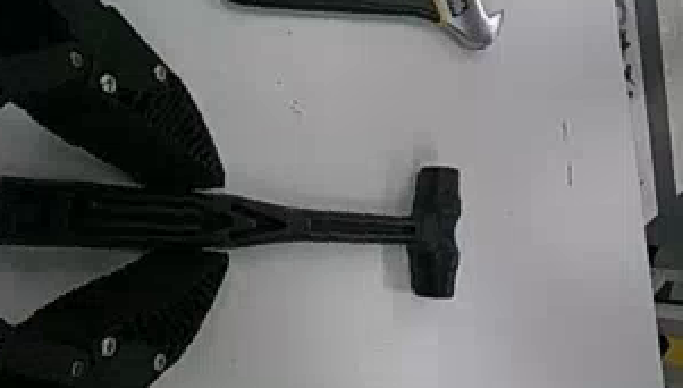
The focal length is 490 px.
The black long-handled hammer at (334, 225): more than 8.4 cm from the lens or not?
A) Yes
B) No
A

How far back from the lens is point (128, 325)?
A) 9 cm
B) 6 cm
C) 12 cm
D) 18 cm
C

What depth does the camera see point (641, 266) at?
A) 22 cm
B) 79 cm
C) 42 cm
C

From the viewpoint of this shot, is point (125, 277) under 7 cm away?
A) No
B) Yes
A

